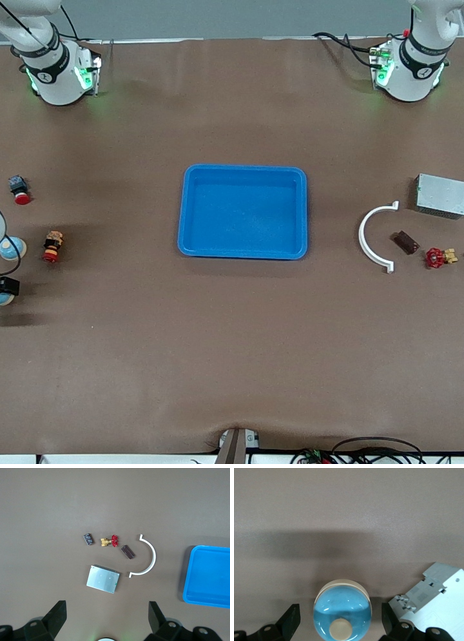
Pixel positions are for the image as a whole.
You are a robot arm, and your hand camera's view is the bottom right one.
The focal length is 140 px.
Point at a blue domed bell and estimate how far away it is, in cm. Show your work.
Position in the image: (342, 612)
Edges: (313, 609), (371, 609)
Size in the image = 371 - 313 = 58 px
True size ≈ 5.6 cm
Depth = focal length * true size / size in the image = 140 * 5.6 / 58 = 13.5 cm
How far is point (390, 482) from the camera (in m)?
0.140
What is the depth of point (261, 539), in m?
0.149
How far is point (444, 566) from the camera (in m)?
0.134
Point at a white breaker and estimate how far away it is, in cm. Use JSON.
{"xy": [435, 598], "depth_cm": 12.0}
